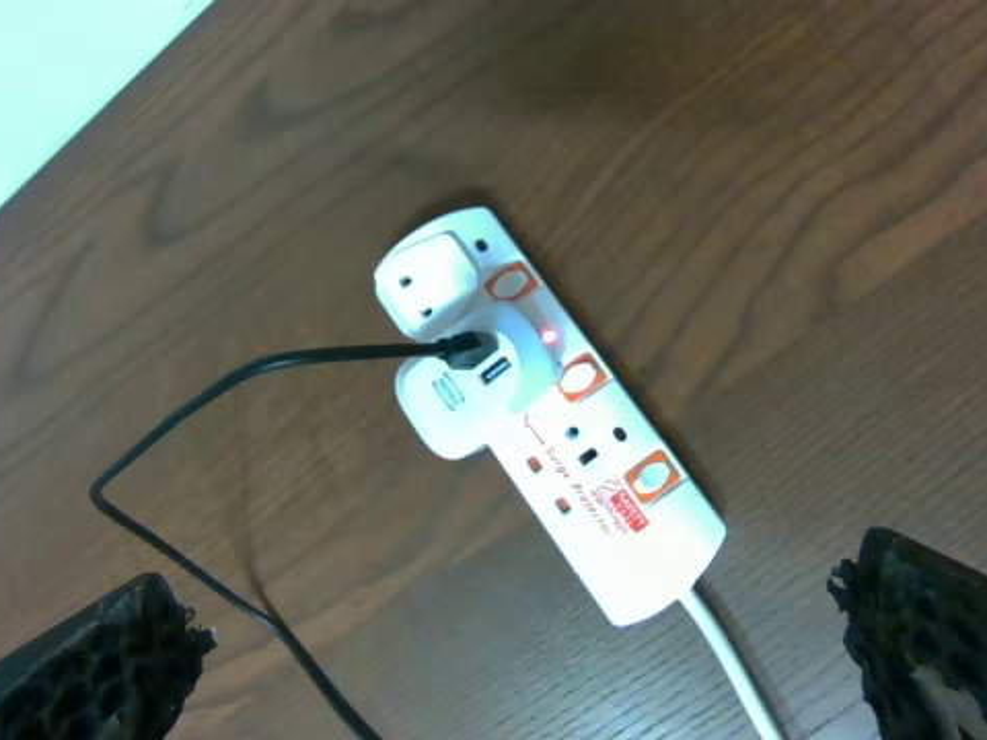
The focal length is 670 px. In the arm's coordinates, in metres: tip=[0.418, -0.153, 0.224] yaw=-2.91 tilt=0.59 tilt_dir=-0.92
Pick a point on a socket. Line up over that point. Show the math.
Socket: pixel (572, 445)
Spot straight below the gripper: (617, 494)
Error right in the picture ~ -0.018 m
Error up in the picture ~ 0.022 m
Picture right, in the arm's axes = (cos(yaw), sin(yaw)) = (cos(-2.91), sin(-2.91)) = (-0.973, -0.230)
Picture up, in the arm's axes = (-sin(yaw), cos(yaw)) = (0.230, -0.973)
Move = error right * picture right + error up * picture up = -0.018 * (-0.973, -0.230) + 0.022 * (0.230, -0.973) = (0.023, -0.017) m
New position = tip + move = (0.418, -0.153) + (0.023, -0.017) = (0.441, -0.170) m
Length of the move = sqrt(0.023**2 + (-0.017)**2) = 0.029 m
Lined up before moving (within 0.02 m)? 0.029 >= 0.02, so no
